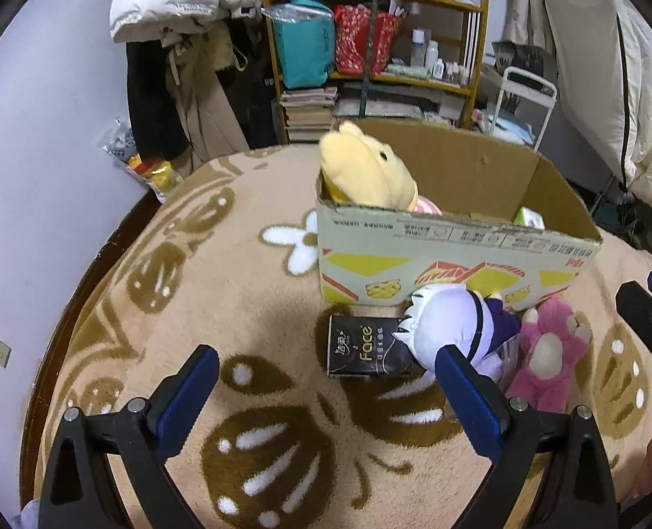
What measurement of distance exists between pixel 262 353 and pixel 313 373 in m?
0.047

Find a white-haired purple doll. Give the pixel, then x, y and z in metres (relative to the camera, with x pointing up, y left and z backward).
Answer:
(458, 326), at (-0.042, -0.091, -0.167)

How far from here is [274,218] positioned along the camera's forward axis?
309 mm

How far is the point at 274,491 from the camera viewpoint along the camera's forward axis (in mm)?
147

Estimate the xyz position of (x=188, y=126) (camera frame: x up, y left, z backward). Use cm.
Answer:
(50.3, 49.6, -79.1)

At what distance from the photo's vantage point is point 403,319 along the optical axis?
207 millimetres

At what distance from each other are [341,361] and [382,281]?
0.068 m

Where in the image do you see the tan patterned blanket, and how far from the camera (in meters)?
(252, 301), 0.242 meters

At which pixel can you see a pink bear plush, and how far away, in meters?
[547, 357], 0.162 meters

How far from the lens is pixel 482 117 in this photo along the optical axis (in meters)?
0.684

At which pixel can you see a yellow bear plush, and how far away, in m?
[366, 170], 0.143 m

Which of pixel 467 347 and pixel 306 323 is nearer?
pixel 467 347

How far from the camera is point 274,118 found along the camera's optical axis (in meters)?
0.909

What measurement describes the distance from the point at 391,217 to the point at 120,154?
3.361 feet

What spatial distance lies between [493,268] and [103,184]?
119.1 cm

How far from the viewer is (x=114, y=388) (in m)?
0.201

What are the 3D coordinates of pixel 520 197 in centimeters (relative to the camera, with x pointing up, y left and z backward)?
(8.7, -24.4, -26.6)

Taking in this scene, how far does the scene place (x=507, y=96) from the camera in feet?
2.280

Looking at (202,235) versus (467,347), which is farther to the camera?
(202,235)

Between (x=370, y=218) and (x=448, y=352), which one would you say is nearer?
(x=448, y=352)

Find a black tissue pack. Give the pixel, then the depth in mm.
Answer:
(366, 352), 193 mm

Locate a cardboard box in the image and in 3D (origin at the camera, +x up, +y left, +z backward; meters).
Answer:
(458, 257), at (0.005, -0.091, -0.170)

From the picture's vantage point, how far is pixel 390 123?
0.770 ft
